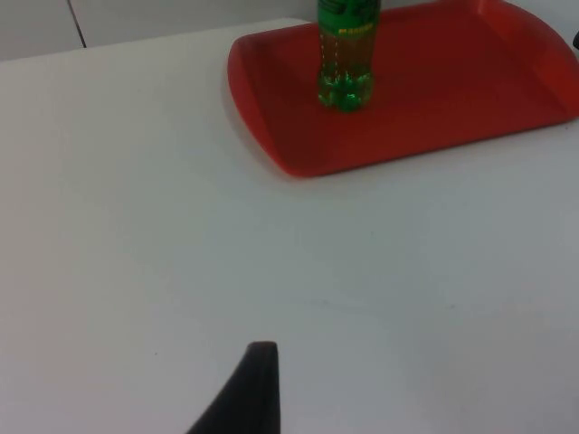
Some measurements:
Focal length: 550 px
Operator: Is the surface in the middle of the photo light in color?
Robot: Yes, it is
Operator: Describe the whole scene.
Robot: A green bottle stands on a red tray near the top of a plain, pale surface. A dark shape, possibly part of the gripper, pokes in from the bottom edge, and most of the surface is empty.
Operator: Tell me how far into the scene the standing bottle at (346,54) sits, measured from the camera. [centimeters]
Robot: 56.4 centimetres
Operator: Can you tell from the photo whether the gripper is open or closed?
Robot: No, not clearly visible
